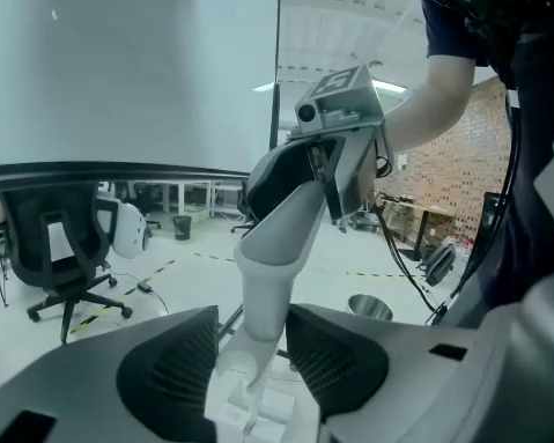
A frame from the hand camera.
The point at (244, 119) sits 35.3 centimetres from the camera.
In the comparison between the round metal bin @ (368, 308) and the point at (127, 264), the closer to the camera is the round metal bin @ (368, 308).
The picture puts the point at (122, 171) at a depth of 13.4 centimetres.
The distance separating the point at (111, 282) and the round metal bin @ (368, 308) is roughly 172.6 centimetres.
In this image, the point at (366, 240) is behind the point at (219, 297) by roughly 182.2 centimetres.
Going straight from the point at (219, 297) to the point at (208, 193) covers 229.3 centimetres.
